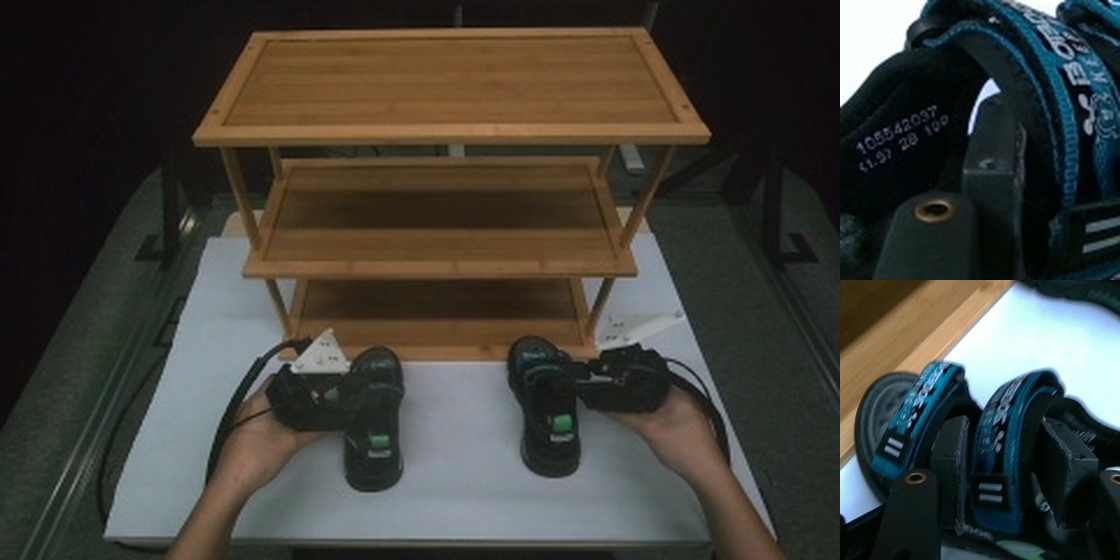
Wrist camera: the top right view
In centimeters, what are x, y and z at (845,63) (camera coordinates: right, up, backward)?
(-5.4, 3.2, -20.8)

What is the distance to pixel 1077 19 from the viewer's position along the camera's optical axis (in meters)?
0.132

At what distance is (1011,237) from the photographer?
73mm

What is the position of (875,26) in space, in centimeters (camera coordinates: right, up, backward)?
(-4.4, 4.9, -21.4)

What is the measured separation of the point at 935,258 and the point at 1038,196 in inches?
1.21

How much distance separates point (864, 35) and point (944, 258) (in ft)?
0.555

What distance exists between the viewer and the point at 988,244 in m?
0.073

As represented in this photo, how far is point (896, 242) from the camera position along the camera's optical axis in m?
0.064

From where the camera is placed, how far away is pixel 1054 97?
0.287 feet

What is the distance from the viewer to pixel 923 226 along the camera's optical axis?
0.067 metres

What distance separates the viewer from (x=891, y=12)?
8.52 inches

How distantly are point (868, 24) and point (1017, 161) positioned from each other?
158 mm

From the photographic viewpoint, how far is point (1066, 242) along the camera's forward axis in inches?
3.39

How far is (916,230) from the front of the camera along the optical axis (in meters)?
0.066

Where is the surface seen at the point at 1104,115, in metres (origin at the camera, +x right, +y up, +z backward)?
(0.023, 0.005, -0.091)
